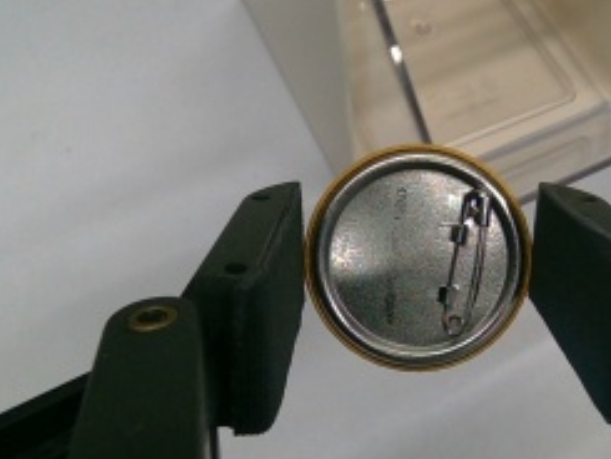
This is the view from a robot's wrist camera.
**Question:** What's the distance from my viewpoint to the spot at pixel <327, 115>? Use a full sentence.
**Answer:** As far as I can tell, the spot at pixel <327, 115> is 201 mm from the camera.

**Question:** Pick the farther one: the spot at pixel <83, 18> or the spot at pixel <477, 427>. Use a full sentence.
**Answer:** Between the spot at pixel <477, 427> and the spot at pixel <83, 18>, the one that lies farther from the camera is the spot at pixel <83, 18>.

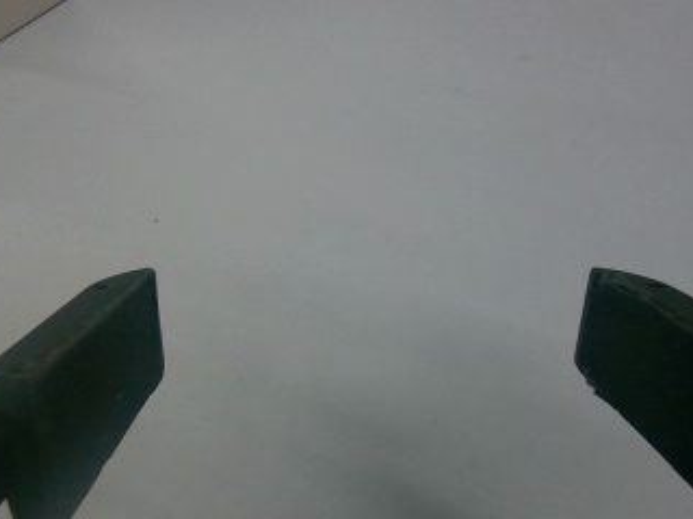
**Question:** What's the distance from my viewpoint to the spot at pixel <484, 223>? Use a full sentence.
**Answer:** As far as I can tell, the spot at pixel <484, 223> is 193 mm from the camera.

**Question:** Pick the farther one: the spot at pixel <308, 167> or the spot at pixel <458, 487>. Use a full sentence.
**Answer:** Between the spot at pixel <458, 487> and the spot at pixel <308, 167>, the one that lies farther from the camera is the spot at pixel <308, 167>.

